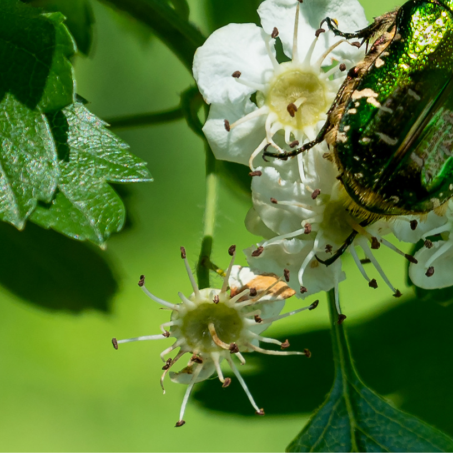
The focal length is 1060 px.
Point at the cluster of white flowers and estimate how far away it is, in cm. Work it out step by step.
Position in the image: (311, 191)
Opposite edges: (257, 11), (343, 317)
Span in the image = sqrt((343 - 257)^2 + (317 - 11)^2) = 318 px
True span ≈ 2.1 cm
Depth = focal length * true span / span in the image = 1060 * 2.1 / 318 = 7.0 cm
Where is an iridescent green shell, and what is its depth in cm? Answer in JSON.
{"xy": [436, 94], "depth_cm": 6.4}
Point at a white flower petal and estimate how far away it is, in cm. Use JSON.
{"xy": [313, 17], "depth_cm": 7.0}
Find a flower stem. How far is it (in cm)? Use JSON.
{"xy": [208, 219], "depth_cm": 7.1}
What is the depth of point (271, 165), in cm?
6.7
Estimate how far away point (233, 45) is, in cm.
6.8
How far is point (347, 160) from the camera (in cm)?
6.4
